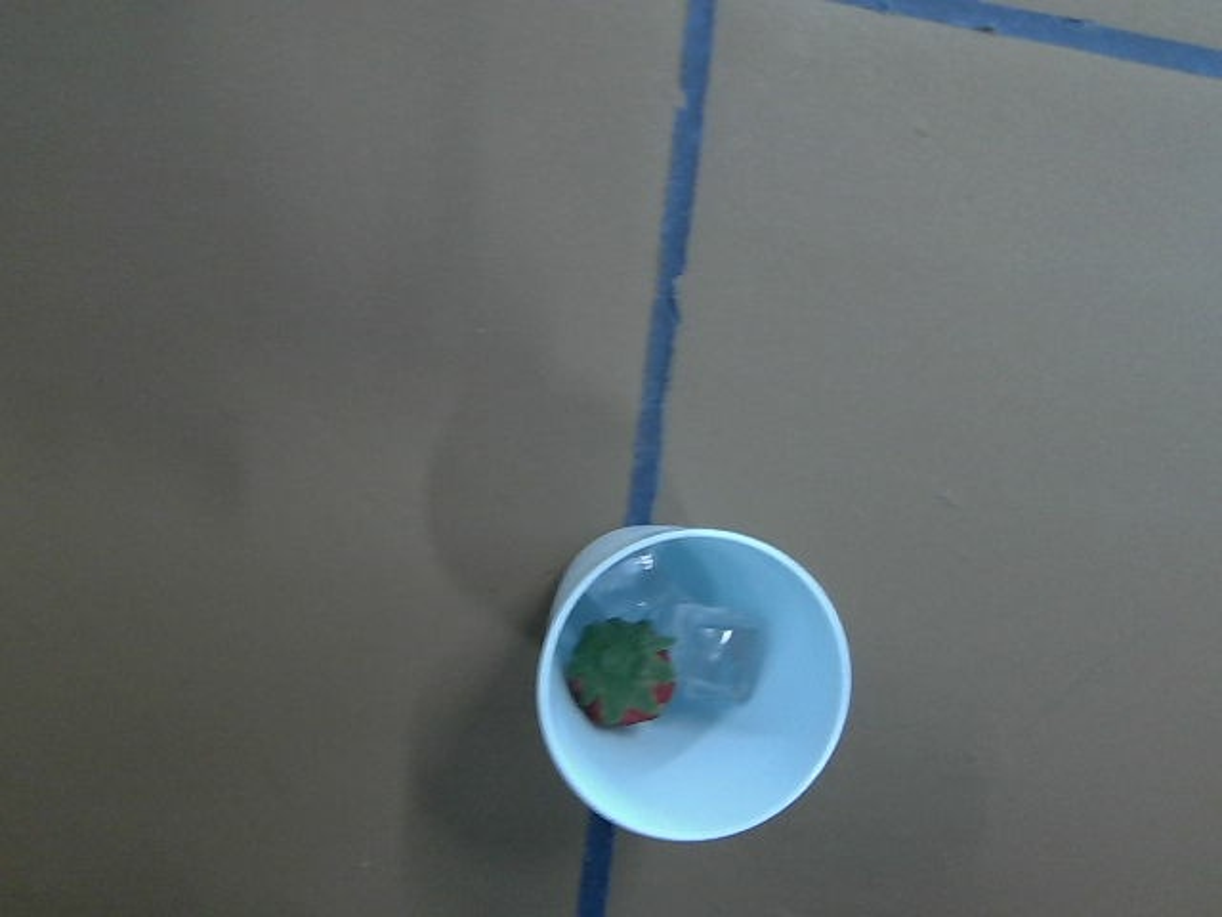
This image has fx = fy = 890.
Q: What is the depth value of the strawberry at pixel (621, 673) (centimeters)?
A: It's about 27.6 cm away.
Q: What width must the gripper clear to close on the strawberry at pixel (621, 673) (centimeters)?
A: I'd say 3.4 cm.
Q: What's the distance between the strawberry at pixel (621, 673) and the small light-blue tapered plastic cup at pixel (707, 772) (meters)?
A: It comes to 0.043 m.
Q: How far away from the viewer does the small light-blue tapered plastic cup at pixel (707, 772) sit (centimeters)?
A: The depth is 24.7 cm.
